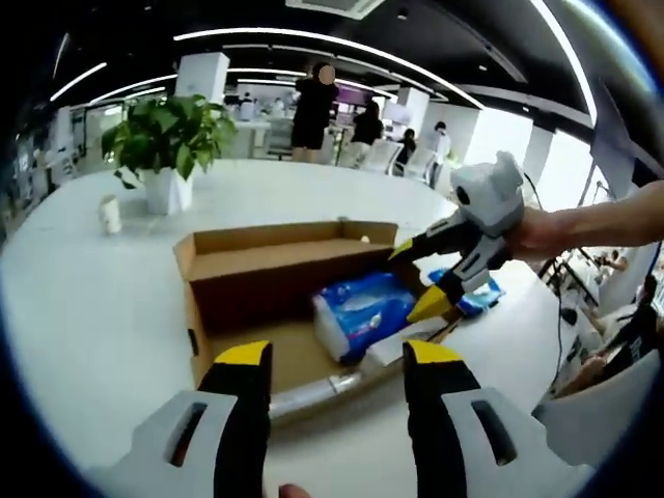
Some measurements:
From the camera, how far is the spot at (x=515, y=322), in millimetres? 357mm
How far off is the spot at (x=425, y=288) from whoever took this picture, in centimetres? 28.5cm
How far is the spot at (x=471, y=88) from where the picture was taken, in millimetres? 3477mm
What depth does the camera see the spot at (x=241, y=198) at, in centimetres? 56.9cm
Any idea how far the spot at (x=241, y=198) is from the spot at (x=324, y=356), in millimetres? 495mm
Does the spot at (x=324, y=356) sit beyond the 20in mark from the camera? no
